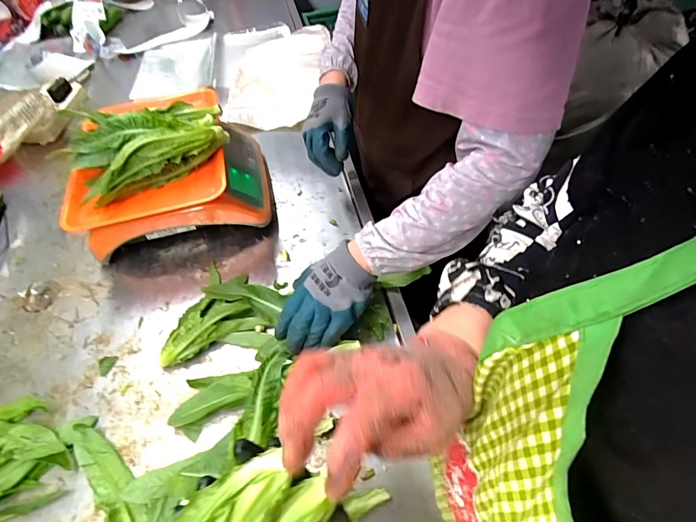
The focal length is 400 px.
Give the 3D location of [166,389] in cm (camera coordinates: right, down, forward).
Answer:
(-24.1, 17.1, 52.9)

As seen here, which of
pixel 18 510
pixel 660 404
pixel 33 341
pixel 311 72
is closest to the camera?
pixel 660 404

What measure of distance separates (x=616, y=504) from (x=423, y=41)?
1.542 ft

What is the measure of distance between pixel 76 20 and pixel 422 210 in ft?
3.597

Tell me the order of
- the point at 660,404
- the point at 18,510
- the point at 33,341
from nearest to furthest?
the point at 660,404, the point at 18,510, the point at 33,341

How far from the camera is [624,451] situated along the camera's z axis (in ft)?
0.563

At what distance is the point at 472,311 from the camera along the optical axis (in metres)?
0.319

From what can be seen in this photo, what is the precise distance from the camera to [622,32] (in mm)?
1011

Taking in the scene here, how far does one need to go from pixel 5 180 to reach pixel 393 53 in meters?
0.795

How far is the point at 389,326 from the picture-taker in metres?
0.561

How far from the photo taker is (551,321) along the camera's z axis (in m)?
0.214

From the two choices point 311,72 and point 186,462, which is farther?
point 311,72

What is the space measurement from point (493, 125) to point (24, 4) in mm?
1338

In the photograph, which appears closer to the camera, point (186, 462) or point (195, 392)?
point (186, 462)

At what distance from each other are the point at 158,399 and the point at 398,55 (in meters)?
0.540

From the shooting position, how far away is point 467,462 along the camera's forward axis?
0.288 m

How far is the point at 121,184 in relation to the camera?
1.835ft

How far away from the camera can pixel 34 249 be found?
688 millimetres

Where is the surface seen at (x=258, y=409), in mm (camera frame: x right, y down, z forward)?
(-109, 179, 479)

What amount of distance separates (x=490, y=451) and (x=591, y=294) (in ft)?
0.426

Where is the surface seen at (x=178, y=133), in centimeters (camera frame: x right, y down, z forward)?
(-24.1, -18.1, 56.5)

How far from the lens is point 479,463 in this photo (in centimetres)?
27.6

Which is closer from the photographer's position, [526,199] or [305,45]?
[526,199]
